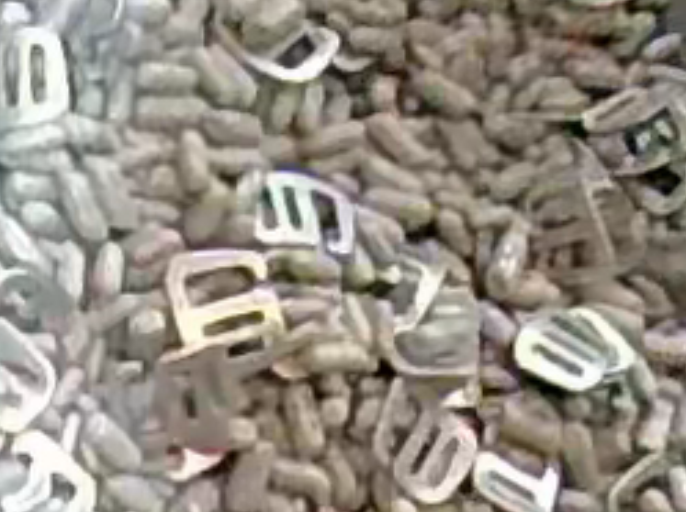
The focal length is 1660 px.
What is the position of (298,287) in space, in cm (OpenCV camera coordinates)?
(-1.1, 0.8, 42.4)

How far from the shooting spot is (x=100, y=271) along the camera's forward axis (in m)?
0.415

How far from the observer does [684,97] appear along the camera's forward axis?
51.2cm

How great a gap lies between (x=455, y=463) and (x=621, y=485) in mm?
53

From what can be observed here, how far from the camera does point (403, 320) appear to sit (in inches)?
17.45

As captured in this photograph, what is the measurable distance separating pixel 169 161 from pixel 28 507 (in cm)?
9.7

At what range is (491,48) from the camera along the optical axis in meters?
0.502

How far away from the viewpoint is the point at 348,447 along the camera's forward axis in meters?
0.440

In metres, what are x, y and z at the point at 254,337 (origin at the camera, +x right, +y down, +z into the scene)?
(-0.022, 0.020, 0.416)

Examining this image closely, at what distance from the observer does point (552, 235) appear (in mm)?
486

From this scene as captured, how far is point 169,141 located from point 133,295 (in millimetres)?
43

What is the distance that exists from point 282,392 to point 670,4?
204mm

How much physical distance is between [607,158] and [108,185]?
0.550 feet

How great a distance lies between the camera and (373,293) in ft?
1.461

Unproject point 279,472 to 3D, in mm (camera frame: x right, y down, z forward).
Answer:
(-17, 56, 430)

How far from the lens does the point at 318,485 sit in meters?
0.434

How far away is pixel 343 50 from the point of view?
466 millimetres
